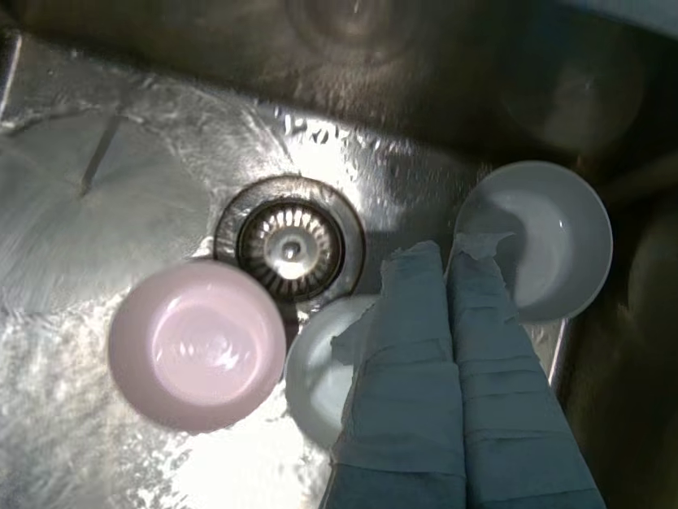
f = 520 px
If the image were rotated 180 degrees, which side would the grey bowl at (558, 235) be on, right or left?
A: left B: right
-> A
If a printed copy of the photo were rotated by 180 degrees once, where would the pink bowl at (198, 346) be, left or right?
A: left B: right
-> B
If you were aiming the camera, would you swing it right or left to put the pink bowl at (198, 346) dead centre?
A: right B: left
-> B
